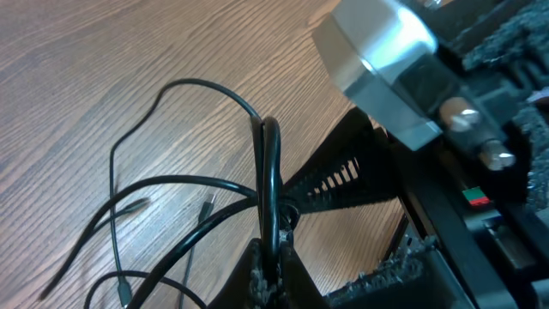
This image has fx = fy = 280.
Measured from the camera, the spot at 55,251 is 12.4 inches away.
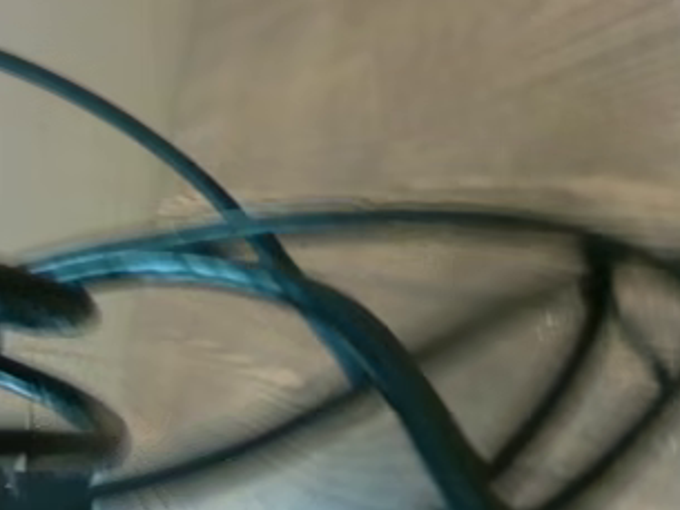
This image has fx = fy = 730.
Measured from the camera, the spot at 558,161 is 16.6 inches away.
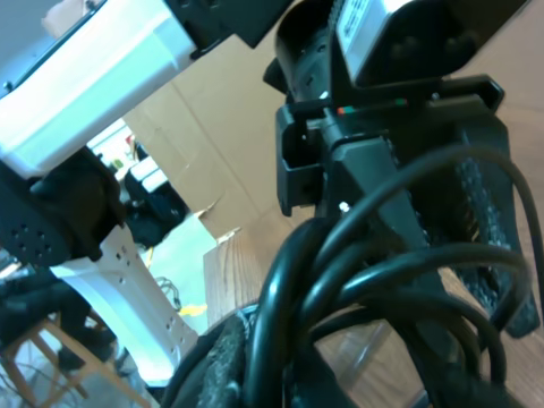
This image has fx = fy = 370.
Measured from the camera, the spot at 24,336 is 62.1 inches away.
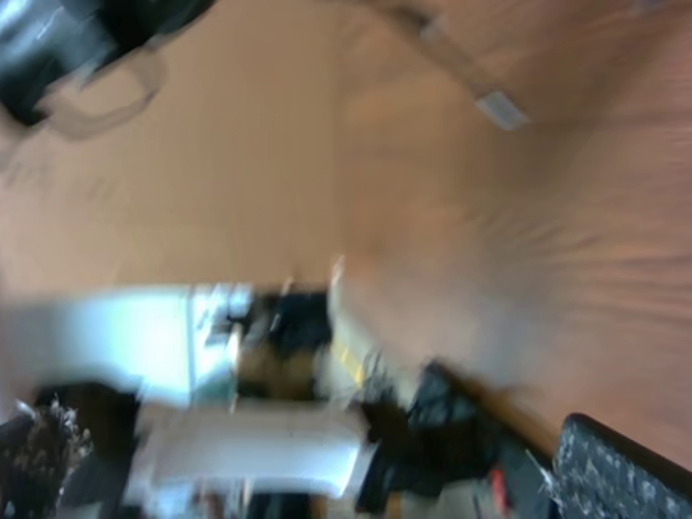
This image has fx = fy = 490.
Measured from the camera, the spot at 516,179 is 18.7 inches away.
